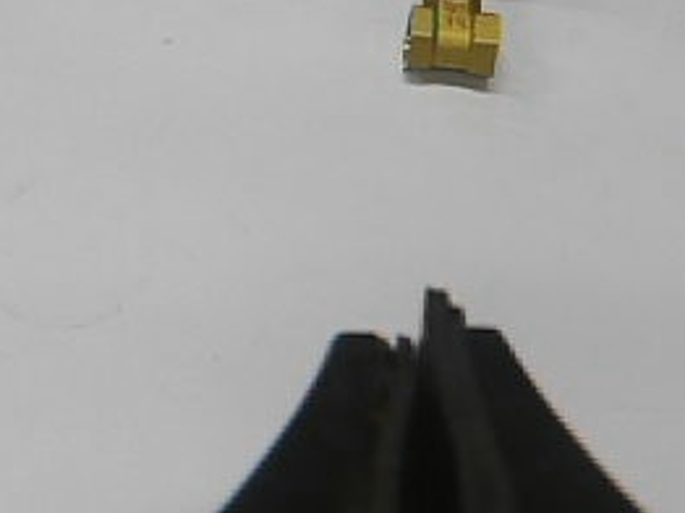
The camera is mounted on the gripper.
From the camera, the spot at pixel [14, 236] is more distant than the spot at pixel [406, 485] by 12 inches.
Of the spot at pixel [260, 200] and the spot at pixel [634, 6], nearest the camera position is the spot at pixel [260, 200].
distance from the spot at pixel [406, 485] to the spot at pixel [550, 153] is roughly 15 inches
The z-distance from the camera to the spot at pixel [631, 87] is 19 inches.
Measured point to point, the spot at pixel [634, 6] and the spot at pixel [631, 87] are 2 inches apart.
The straight-line distance between the spot at pixel [260, 200] and the spot at pixel [482, 249] is 3 inches.
